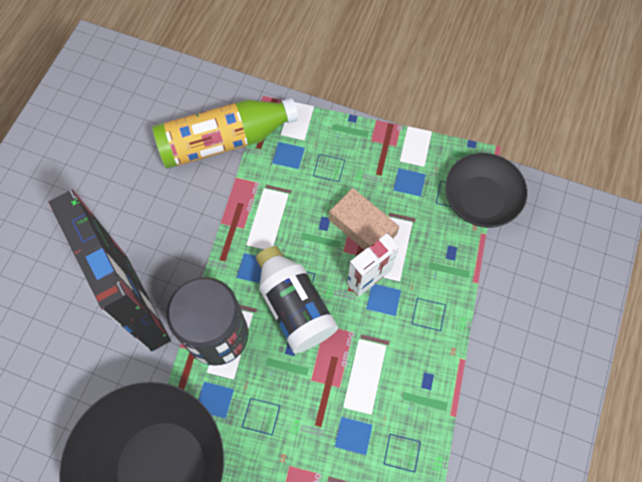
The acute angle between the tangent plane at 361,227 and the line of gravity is 90°.
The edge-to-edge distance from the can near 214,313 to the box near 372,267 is 129 mm.
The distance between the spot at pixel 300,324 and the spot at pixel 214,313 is 102 mm.
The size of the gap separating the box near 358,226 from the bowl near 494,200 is 71 mm.
